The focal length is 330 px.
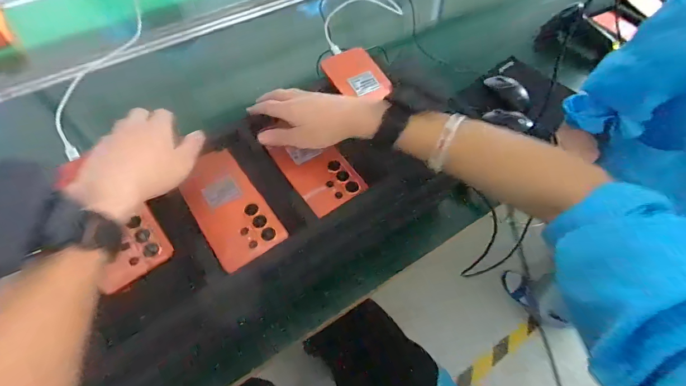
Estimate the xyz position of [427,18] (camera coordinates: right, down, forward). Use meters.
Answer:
(0.451, -0.934, 1.766)

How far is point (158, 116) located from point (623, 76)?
0.73m

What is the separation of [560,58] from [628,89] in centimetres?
28.0

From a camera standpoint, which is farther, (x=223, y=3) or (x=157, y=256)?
(x=223, y=3)

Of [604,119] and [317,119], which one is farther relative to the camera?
[604,119]

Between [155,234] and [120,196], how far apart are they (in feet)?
0.36

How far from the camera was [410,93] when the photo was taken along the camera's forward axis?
83.1 centimetres

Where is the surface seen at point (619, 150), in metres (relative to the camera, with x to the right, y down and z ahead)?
(0.501, -0.077, 0.596)

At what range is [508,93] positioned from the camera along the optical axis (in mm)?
677

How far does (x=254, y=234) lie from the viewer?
1.227 ft

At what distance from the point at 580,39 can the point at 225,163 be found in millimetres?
830

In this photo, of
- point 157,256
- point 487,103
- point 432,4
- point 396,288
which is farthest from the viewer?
point 432,4

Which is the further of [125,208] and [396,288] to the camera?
[396,288]

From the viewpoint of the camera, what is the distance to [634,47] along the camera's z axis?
21.29 inches

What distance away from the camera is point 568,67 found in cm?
79.8

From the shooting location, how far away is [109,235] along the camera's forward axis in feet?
0.79

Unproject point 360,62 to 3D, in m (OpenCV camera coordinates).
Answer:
(0.026, -0.196, 0.495)

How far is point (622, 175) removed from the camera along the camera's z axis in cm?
63.5

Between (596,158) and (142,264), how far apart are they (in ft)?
2.55

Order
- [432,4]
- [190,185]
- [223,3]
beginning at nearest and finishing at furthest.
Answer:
[190,185]
[223,3]
[432,4]

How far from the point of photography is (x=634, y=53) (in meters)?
0.54

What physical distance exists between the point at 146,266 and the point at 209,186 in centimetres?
11.4

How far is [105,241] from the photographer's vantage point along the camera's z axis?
23.9 cm
